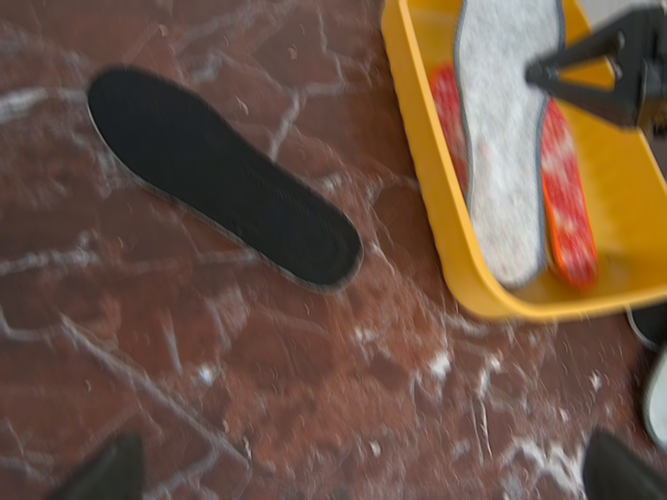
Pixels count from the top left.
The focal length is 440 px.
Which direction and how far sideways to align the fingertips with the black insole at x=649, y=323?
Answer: About 28.0 cm to the right, I think.
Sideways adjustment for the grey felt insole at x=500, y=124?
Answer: Roughly 10.3 cm to the right for the grey felt insole at x=500, y=124.
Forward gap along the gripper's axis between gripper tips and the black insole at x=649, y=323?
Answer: 27.3 cm from the fingertips.
